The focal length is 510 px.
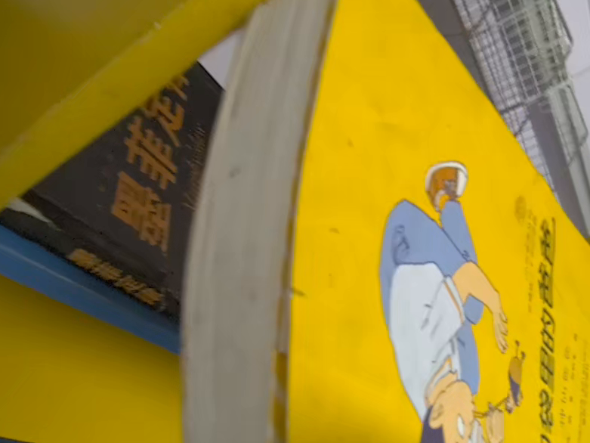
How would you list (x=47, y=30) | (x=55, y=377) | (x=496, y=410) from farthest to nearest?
(x=55, y=377)
(x=47, y=30)
(x=496, y=410)

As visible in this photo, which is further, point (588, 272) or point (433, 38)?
point (588, 272)

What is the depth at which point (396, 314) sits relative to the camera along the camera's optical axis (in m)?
0.121

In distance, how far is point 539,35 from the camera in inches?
20.54

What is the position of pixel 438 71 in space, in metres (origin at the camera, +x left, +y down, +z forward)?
(-0.040, -0.038, 0.139)

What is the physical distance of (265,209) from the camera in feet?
0.326

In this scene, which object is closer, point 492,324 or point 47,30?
point 492,324

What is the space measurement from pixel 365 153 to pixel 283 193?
2.3 cm

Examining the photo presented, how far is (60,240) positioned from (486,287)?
14.4 centimetres

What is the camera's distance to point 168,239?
22.4 cm

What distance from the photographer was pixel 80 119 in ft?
0.483

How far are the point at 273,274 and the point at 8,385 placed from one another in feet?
0.867

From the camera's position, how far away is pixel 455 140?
144mm

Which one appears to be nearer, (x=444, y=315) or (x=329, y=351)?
(x=329, y=351)

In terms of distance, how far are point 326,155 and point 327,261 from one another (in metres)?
0.020

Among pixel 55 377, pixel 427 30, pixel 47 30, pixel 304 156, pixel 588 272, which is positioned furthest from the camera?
pixel 55 377

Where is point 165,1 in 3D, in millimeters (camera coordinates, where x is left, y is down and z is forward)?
(29, -48, 134)

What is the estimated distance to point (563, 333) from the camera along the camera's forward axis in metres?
0.203

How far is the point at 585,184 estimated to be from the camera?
67.9cm

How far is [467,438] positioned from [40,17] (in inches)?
7.57

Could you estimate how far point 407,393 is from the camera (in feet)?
0.401

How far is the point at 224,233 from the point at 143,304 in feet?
0.429

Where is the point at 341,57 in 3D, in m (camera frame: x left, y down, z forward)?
(-0.010, -0.031, 0.108)
